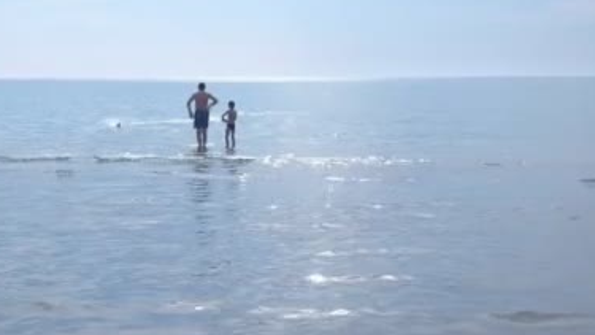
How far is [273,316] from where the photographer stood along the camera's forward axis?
972cm

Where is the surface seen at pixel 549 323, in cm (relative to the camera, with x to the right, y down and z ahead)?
(241, 149, 962)

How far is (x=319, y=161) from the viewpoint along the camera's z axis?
98.7 feet

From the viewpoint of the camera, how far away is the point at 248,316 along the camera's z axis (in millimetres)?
9687

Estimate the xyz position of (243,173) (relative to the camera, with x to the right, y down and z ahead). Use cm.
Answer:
(-137, 16, 2530)

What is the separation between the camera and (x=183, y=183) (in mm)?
22583

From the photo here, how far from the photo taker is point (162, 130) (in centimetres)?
4948

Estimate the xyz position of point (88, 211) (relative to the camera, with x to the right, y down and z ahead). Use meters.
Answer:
(-3.73, 0.79, 17.51)

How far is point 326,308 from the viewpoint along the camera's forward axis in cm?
1011

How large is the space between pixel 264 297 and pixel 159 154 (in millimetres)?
21952

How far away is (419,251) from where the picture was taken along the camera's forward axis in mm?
13620

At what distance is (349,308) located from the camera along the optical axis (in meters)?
10.1

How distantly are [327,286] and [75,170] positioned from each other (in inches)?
630

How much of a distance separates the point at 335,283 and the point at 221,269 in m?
1.54

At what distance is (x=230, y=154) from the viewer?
32.0 metres

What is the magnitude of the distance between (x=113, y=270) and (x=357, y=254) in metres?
3.38
